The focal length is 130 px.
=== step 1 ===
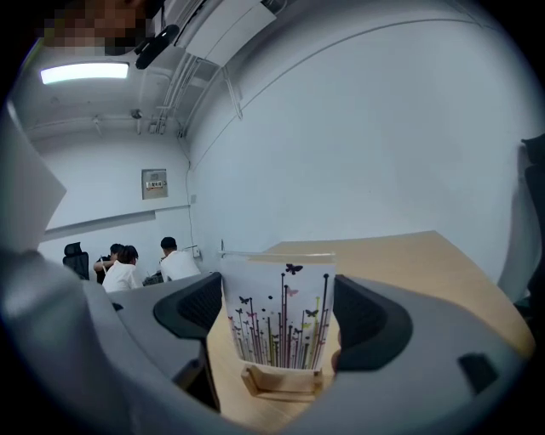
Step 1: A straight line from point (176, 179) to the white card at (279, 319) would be 106in long.
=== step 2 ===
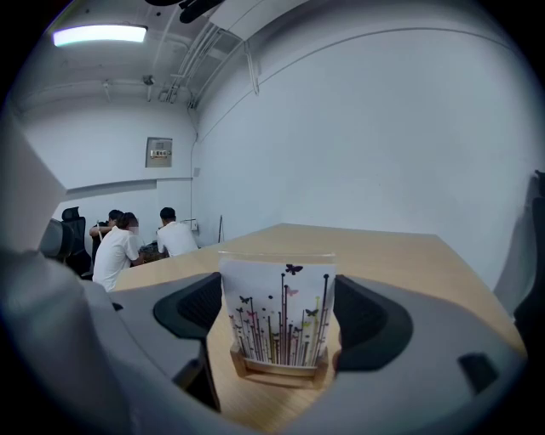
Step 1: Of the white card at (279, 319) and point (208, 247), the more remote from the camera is point (208, 247).
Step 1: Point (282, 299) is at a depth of 3in.
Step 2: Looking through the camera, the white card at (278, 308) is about 3in away.
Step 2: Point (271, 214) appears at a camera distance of 42in.
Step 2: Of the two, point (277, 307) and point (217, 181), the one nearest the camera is point (277, 307).
